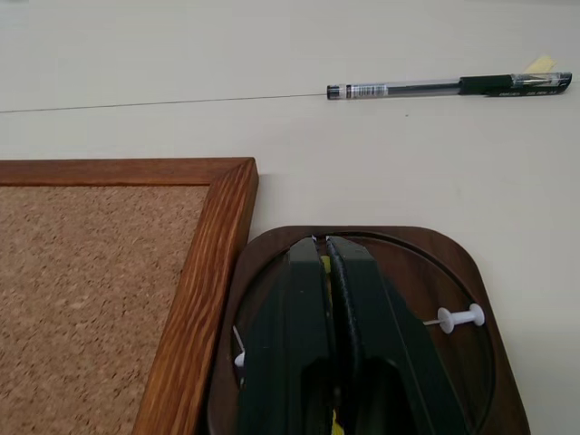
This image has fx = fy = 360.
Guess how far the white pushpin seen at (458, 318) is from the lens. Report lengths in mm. ~116 millimetres.
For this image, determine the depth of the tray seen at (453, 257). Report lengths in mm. ~133 millimetres.
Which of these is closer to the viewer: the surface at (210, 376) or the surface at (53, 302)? The surface at (210, 376).
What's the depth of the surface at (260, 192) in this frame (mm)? ~179 millimetres.
